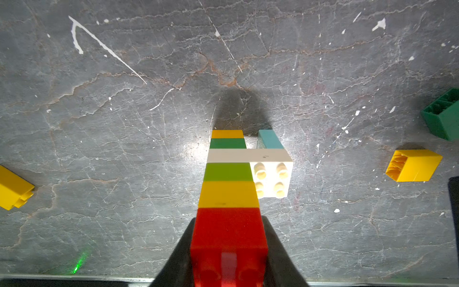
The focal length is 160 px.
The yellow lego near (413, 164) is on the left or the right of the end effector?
Right
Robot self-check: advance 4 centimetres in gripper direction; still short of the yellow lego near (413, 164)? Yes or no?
Yes
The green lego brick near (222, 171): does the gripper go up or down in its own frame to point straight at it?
Up
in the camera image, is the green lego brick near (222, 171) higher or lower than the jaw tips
Higher
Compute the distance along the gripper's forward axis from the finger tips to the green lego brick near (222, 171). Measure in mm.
21 millimetres
